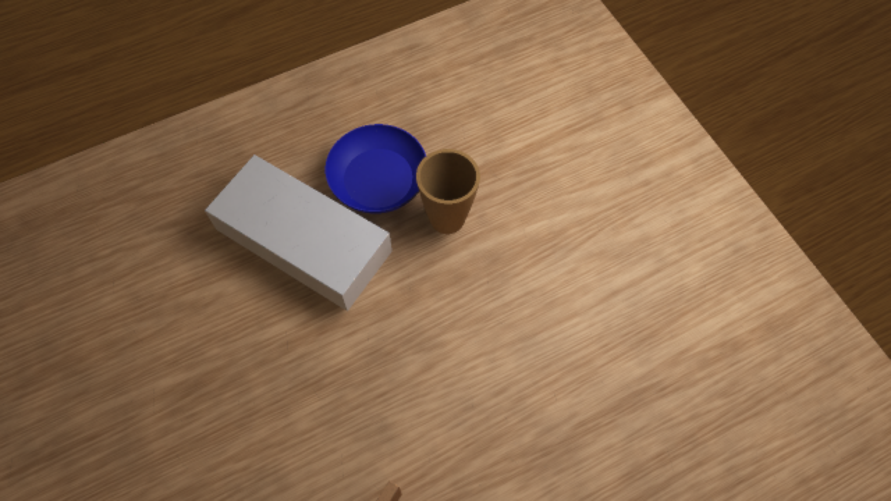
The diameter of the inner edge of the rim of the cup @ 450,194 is 6.1 centimetres.
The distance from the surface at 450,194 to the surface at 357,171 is 12.2 centimetres.
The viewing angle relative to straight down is 25°.
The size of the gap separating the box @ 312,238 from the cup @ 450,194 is 4.9 centimetres.
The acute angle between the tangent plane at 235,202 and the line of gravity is 90°.
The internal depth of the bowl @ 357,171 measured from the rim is 2.6 centimetres.
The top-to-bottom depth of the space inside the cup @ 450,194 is 9.3 centimetres.
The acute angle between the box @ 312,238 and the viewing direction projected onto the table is 58°.
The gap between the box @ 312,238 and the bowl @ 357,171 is 0.9 centimetres.
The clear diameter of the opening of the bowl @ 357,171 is 11.9 centimetres.
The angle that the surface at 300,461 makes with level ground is 0°.
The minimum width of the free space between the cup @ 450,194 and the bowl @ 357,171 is 1.2 centimetres.
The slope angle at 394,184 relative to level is 0°.
